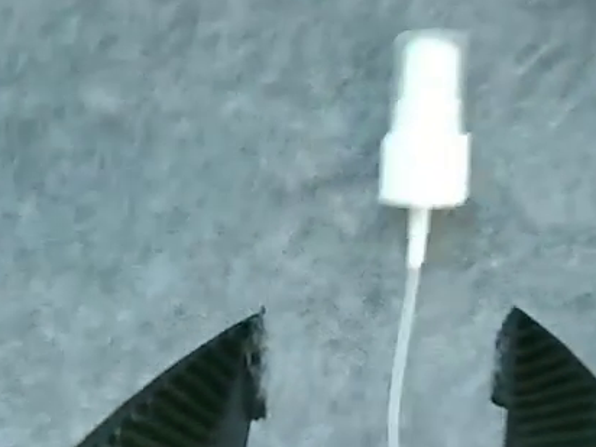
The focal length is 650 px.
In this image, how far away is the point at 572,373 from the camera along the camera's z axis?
0.354 feet

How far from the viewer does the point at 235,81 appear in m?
0.18

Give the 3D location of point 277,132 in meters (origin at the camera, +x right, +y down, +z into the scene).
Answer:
(-0.006, -0.025, 0.182)

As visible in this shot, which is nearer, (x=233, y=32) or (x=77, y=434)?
(x=233, y=32)

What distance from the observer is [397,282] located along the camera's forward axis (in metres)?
0.19

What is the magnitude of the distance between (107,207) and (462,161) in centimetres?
10.2

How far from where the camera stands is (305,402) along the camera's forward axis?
0.20 meters

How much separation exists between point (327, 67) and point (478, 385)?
4.01 inches

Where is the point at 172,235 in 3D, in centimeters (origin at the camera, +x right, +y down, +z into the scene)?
(-3.7, 0.3, 19.3)

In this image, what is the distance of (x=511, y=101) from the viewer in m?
0.17

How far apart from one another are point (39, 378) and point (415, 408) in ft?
0.39

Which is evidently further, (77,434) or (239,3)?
(77,434)

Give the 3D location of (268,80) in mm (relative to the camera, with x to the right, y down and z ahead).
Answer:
(-8, -39, 179)

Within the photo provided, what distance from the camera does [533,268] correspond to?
0.18 metres

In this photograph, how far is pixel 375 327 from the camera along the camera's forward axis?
0.629 feet

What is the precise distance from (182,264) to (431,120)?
83 millimetres

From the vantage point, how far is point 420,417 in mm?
196

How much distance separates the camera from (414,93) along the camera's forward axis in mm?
165

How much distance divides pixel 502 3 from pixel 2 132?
143mm

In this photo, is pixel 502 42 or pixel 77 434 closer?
pixel 502 42
